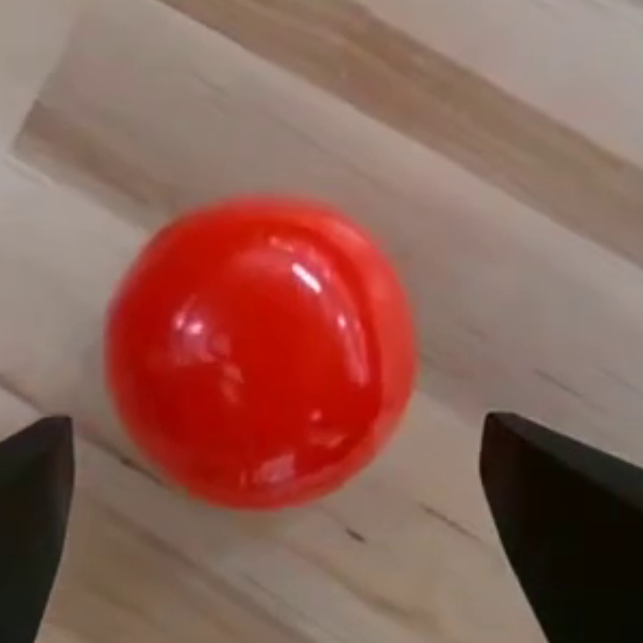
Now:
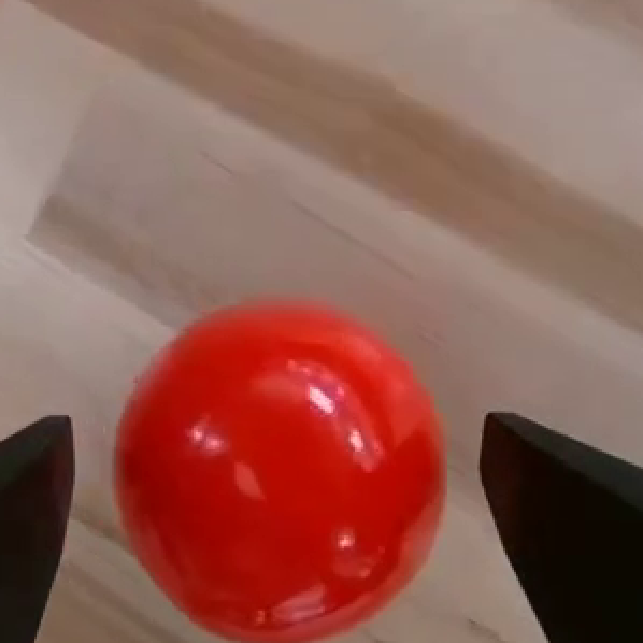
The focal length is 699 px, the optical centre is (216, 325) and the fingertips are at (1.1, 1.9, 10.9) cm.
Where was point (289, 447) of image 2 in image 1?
[274, 323]
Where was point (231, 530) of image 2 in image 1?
[218, 402]
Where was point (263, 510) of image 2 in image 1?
[248, 384]
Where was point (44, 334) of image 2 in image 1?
[27, 244]
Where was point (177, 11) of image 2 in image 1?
out of view
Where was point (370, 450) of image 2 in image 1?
[352, 328]
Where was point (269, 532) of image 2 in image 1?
[254, 403]
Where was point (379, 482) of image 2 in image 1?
[359, 357]
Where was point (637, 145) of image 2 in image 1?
[591, 68]
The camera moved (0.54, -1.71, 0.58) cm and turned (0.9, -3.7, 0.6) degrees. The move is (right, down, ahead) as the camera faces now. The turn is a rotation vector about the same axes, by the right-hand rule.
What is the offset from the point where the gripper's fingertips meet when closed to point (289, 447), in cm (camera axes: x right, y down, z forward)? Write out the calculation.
Match in image 1: (274, 323)
Lens distortion: small
With the camera's turn undone = (274, 323) rotated by (-0.9, 3.7, -0.6) degrees = (320, 333)
Parallax in y = 333 - 447 = -114 px
Pixels from centre = 333 - 325 = 8 px
Depth = (focal length * move down - pixels from centre * move ahead) / parallax = (699 * (-1.71) - 8 * 0.58) / (-114) = (-1195.29 - 4.64) / (-114) = -1199.93 / (-114) = 10.5 cm
Right of the camera = (x - centre x) * depth / focal length = (289 - 216) * 10.5 / 699 = 1.1 cm
Down from the camera = (y - centre y) * depth / focal length = (447 - 325) * 10.5 / 699 = 1.8 cm
Offset = (right, down, depth) - fingertips = (1.1, 1.8, 10.5) - (1.1, 1.9, 10.9) = (0.0, -0.1, -0.4) cm
Between the fingers? yes
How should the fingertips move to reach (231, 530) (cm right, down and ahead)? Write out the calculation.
Match in image 1: (218, 402)
Lens distortion: small
With the camera's turn undone = (218, 402) rotated by (-0.9, 3.7, -0.6) degrees = (264, 413)
Parallax in y = 413 - 530 = -117 px
Pixels from centre = 413 - 325 = 88 px
Depth = (focal length * move down - pixels from centre * move ahead) / parallax = (699 * (-1.71) - 88 * 0.58) / (-117) = (-1195.29 - 51.04) / (-117) = -1246.33 / (-117) = 10.7 cm
Right of the camera = (x - centre x) * depth / focal length = (231 - 216) * 10.7 / 699 = 0.2 cm
Down from the camera = (y - centre y) * depth / focal length = (530 - 325) * 10.7 / 699 = 3.1 cm
Offset = (right, down, depth) - fingertips = (0.2, 3.1, 10.7) - (1.1, 1.9, 10.9) = (-0.9, 1.2, -0.2) cm
Between the fingers? maybe
